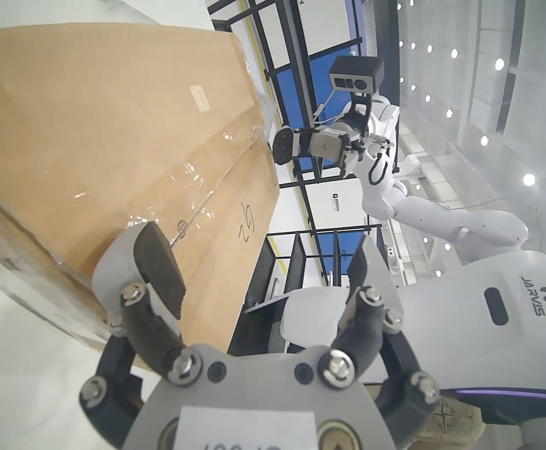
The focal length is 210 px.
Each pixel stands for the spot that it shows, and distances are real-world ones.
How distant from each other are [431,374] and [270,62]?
3.110 meters

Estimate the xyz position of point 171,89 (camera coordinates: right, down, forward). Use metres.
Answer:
(-0.060, -0.093, 0.133)

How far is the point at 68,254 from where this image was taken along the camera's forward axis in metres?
0.076

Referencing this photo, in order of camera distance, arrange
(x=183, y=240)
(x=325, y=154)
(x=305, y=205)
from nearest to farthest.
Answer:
1. (x=183, y=240)
2. (x=325, y=154)
3. (x=305, y=205)

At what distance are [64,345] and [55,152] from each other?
238mm

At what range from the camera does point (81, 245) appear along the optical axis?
3.17 inches

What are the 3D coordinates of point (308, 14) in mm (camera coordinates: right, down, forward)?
(499, -2250, 1989)

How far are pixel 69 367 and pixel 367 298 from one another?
11.93 inches

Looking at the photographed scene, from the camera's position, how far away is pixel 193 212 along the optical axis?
0.484 feet

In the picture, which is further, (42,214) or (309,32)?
(309,32)

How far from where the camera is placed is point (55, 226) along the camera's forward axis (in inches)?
2.87

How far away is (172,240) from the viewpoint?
12.9 cm

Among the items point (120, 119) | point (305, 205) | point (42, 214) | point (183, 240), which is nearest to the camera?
point (42, 214)

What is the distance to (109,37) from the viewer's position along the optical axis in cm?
9.4

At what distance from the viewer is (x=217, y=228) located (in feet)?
0.573

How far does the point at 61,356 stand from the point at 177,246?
0.687 ft

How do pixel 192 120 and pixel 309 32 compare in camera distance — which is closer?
pixel 192 120

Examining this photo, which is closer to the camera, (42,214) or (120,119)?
(42,214)

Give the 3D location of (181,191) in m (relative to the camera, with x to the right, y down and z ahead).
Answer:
(-0.054, -0.025, 0.137)

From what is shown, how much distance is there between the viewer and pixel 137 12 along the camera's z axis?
0.291 m

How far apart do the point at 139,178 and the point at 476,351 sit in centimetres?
51.2

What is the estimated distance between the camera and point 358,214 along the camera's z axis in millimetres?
3385

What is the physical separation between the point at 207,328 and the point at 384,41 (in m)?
1.017
